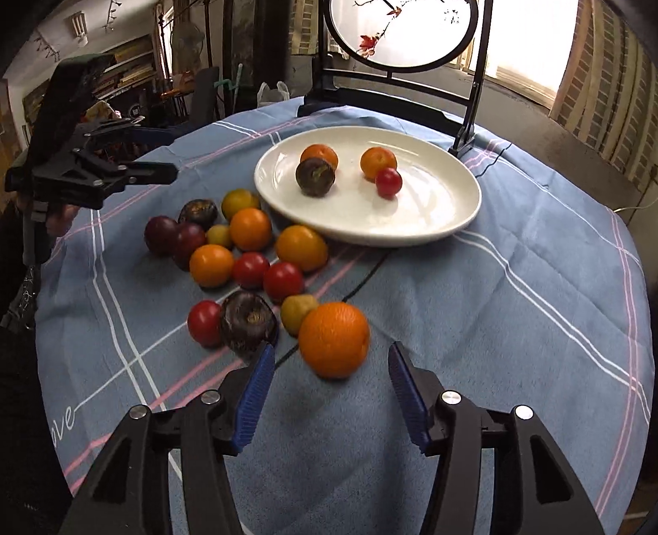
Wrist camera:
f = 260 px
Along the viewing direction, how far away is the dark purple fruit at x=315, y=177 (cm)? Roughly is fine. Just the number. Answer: 26
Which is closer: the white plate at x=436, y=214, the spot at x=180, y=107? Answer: white plate at x=436, y=214
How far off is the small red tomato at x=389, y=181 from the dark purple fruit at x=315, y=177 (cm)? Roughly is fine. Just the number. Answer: 8
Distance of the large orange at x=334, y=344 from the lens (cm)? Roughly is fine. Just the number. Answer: 13
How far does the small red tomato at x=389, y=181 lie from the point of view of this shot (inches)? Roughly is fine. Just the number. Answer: 10
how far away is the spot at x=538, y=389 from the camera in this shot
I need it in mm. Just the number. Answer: 135
